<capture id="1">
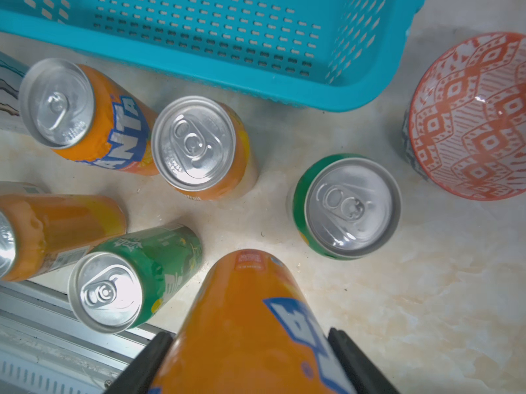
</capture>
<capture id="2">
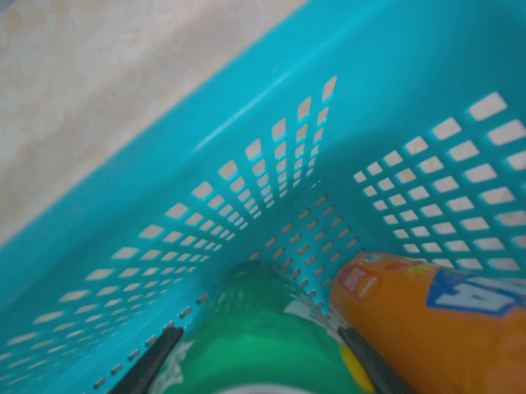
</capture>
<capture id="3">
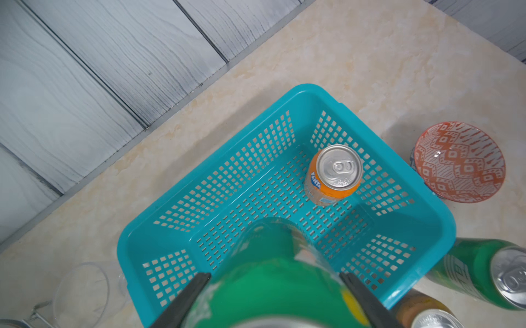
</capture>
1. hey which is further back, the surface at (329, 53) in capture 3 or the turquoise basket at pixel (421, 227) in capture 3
The surface at (329, 53) in capture 3.
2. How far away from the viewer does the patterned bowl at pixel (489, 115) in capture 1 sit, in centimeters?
21.4cm.
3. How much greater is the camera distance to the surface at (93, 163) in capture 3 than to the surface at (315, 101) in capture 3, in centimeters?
13.4cm.
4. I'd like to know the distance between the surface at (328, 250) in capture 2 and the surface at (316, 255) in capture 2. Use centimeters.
0.9cm.
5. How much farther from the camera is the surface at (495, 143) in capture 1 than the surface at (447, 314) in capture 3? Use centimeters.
3.6cm.
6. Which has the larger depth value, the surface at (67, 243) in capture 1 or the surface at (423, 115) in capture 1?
The surface at (423, 115) in capture 1.
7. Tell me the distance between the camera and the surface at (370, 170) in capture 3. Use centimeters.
24.8cm.
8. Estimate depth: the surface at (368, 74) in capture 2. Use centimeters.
7.1cm.
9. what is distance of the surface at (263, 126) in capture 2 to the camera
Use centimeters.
6.4cm.
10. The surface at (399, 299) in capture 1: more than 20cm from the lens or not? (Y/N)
Y.
